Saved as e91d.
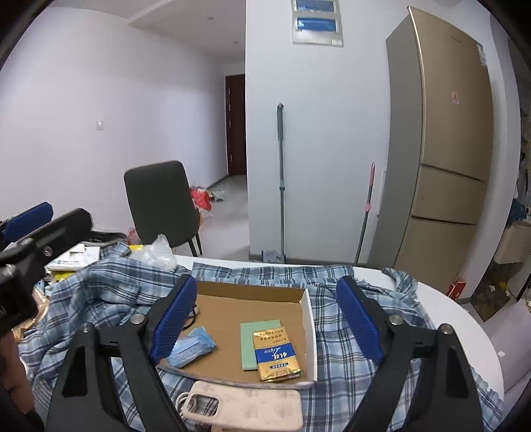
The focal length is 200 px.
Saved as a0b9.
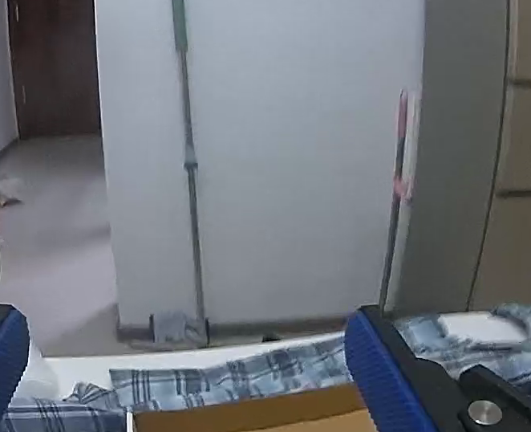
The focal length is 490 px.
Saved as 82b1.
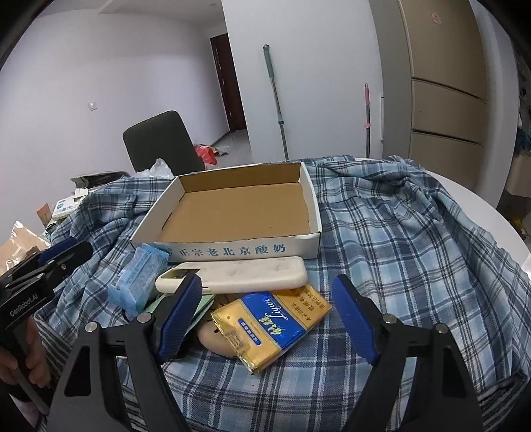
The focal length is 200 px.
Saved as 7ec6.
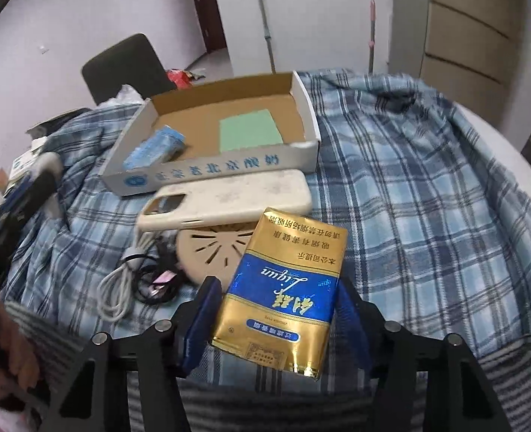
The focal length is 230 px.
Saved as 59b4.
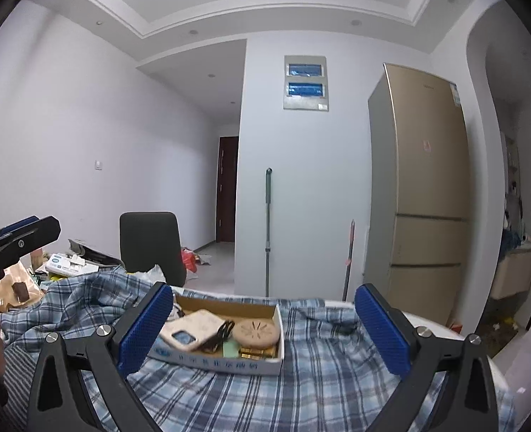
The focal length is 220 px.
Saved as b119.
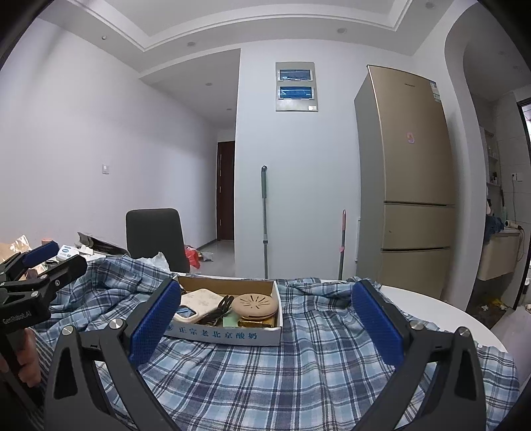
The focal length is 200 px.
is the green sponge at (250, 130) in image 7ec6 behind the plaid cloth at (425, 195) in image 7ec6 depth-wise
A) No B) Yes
B
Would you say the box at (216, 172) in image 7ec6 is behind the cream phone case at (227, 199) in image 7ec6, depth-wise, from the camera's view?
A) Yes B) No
A
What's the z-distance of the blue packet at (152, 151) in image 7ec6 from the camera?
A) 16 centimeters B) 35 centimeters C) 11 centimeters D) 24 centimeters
D
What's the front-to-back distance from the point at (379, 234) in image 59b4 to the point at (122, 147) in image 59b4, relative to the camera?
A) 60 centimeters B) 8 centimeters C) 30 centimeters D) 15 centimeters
A
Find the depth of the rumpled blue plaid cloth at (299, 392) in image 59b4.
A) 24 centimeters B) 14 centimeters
A
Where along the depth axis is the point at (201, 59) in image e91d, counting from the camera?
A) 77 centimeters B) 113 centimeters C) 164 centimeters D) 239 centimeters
D
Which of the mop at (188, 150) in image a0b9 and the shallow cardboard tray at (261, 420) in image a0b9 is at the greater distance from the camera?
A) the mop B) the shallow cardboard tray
A
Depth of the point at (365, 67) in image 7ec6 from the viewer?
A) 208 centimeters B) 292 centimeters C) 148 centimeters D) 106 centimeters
D
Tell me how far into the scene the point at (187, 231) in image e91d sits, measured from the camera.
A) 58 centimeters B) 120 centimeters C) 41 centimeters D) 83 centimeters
B
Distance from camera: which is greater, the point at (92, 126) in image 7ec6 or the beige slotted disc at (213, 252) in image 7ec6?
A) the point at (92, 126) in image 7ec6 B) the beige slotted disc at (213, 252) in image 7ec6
A
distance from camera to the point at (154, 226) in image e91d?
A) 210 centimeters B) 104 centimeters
B
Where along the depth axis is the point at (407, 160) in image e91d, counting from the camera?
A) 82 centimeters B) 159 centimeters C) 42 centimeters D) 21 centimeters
A
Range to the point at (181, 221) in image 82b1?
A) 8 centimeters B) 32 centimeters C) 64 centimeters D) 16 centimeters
B
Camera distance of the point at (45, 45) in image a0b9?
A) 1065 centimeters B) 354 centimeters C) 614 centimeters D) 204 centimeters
B
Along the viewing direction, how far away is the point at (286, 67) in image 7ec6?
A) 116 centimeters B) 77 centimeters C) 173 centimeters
A
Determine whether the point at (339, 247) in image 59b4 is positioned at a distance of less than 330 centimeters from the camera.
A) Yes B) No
A
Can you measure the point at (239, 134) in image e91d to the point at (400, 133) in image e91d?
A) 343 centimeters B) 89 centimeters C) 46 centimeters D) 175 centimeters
A
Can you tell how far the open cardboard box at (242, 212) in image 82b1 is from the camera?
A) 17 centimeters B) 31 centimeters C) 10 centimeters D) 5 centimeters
B
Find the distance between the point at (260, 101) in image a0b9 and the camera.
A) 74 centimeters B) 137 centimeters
B
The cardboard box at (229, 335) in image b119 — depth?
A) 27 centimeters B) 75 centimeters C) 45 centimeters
A
